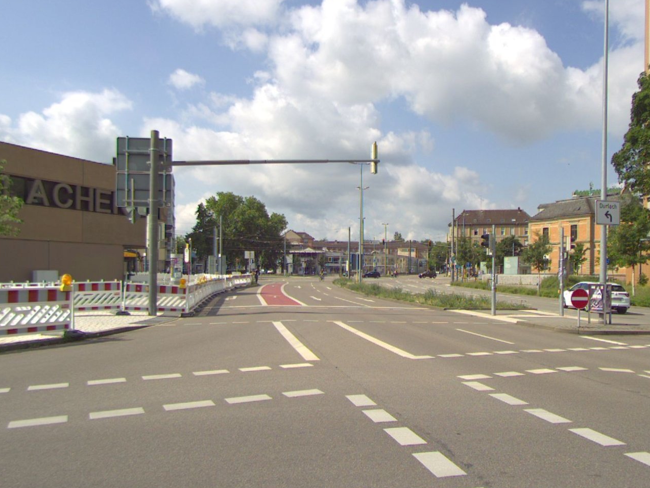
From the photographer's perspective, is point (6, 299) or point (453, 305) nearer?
point (6, 299)

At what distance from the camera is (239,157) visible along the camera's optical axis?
18271 millimetres

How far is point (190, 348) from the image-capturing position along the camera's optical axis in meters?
9.46

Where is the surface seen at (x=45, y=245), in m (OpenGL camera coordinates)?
(-15.16, -0.07, -27.72)

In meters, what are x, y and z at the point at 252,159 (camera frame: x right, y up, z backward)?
(-2.61, 2.90, -18.30)

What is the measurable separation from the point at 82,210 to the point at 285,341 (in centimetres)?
2377

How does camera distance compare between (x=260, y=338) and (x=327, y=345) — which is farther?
(x=260, y=338)

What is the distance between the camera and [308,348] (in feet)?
30.8

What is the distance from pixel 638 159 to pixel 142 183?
32062 mm

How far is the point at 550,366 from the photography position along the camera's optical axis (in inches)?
315

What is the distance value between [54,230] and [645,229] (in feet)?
115

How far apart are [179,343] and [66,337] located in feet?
9.80

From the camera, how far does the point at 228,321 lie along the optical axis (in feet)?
47.0

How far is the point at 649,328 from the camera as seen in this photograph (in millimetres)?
14329

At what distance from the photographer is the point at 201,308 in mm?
19783

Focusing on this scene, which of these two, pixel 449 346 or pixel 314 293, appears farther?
pixel 314 293

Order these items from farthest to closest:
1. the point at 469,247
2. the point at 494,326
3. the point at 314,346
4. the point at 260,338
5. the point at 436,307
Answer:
the point at 469,247 > the point at 436,307 > the point at 494,326 > the point at 260,338 > the point at 314,346

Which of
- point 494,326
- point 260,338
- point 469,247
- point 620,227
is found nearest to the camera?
point 260,338

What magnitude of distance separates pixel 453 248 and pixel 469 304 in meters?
45.3

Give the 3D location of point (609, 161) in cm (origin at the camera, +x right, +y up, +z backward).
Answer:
(2137, 593, -3755)

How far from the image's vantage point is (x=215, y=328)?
41.0 ft

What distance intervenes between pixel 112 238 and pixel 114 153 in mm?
14834

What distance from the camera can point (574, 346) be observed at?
10702mm
